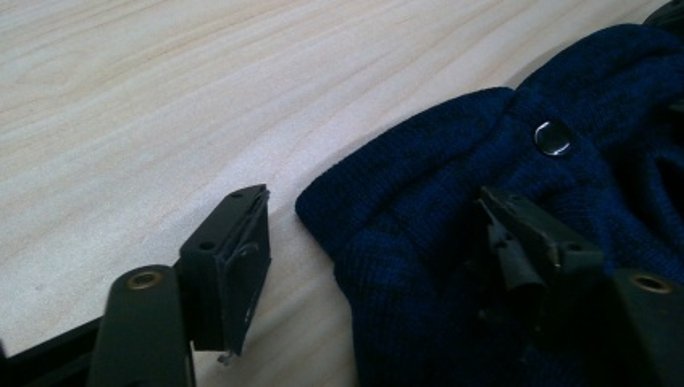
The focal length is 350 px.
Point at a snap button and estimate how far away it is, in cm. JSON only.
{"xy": [552, 139], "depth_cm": 10.3}
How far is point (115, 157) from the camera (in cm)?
11.2
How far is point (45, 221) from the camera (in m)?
0.103
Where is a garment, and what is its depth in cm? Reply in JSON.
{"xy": [420, 162], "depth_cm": 9.6}
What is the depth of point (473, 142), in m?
0.101
